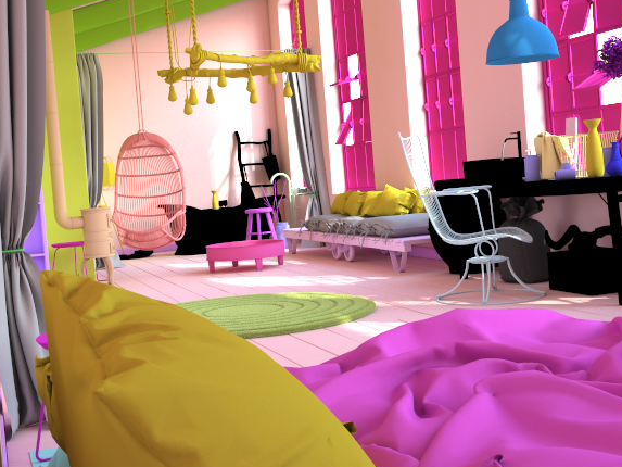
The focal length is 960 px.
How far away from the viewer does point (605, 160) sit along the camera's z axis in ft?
21.5

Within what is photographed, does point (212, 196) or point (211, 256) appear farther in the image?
point (212, 196)

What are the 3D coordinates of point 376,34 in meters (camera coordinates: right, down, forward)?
(0.75, -2.30, 11.09)

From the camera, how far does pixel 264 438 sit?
1.30m

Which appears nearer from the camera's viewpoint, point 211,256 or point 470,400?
point 470,400

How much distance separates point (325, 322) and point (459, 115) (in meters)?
4.29

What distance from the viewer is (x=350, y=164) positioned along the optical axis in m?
12.9

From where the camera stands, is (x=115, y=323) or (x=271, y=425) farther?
(x=115, y=323)

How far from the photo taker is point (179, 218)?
10.9m

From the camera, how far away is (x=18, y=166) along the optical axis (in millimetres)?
4206

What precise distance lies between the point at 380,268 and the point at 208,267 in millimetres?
2492

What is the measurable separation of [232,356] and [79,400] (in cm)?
23

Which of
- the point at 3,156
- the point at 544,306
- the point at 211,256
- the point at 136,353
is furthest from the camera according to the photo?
the point at 211,256

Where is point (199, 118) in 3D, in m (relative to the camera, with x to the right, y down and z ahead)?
(-1.71, -1.75, 14.63)

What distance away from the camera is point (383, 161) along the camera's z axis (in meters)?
11.2

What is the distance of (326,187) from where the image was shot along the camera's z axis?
517 inches

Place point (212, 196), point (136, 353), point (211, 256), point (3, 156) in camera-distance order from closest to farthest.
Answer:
point (136, 353) < point (3, 156) < point (211, 256) < point (212, 196)

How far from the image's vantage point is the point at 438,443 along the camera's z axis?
6.77ft

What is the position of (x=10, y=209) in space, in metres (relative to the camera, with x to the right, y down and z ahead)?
(-1.33, -0.11, 4.21)

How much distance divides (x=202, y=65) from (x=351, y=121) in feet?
10.4

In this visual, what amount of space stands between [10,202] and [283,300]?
3350 mm

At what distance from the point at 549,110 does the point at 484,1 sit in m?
1.22

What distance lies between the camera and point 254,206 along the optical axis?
13565mm
